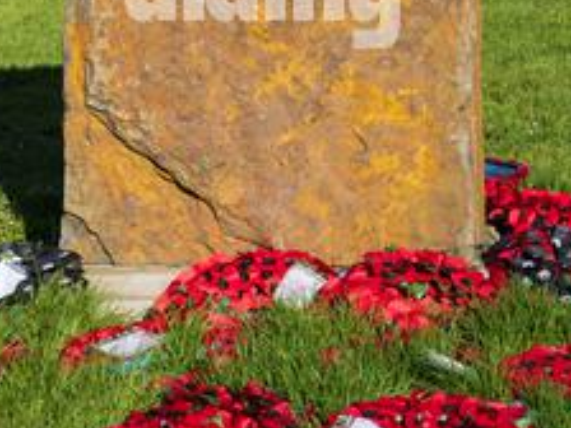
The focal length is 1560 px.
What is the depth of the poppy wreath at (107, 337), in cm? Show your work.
Edges: (61, 356), (163, 332)
Actual size ≈ 27.3 cm
Apparent size = sqrt((163 - 61)^2 + (356 - 332)^2) = 105 px
Depth = focal length * actual size / apparent size = 1560 * 27.3 / 105 = 405.6 cm
